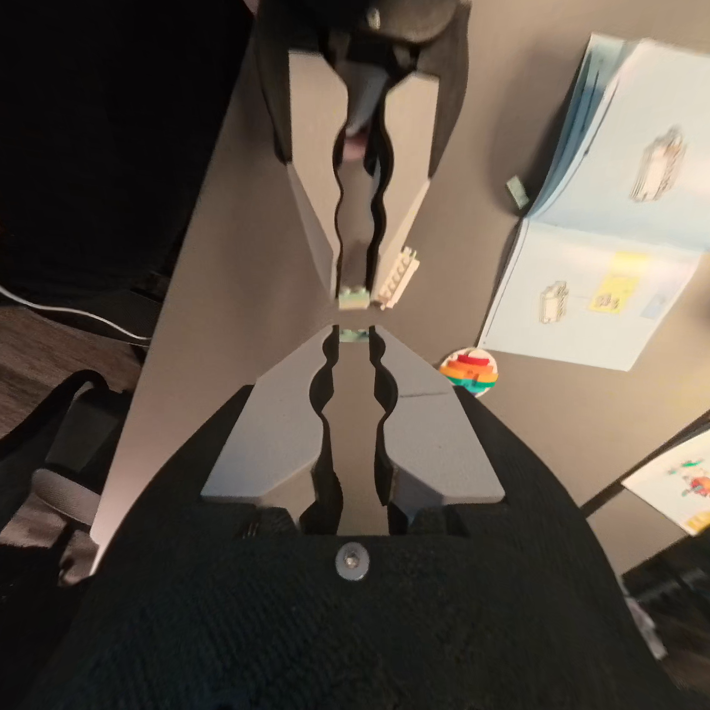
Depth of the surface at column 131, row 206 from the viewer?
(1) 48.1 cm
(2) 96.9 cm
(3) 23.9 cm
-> 3
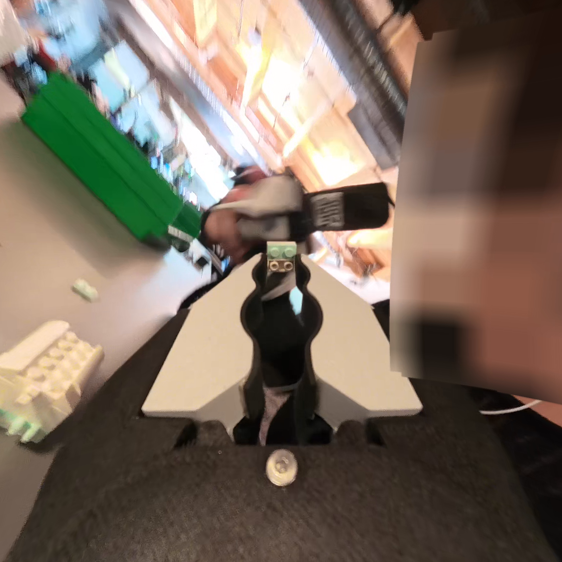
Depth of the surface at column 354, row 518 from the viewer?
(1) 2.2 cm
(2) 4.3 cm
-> 2
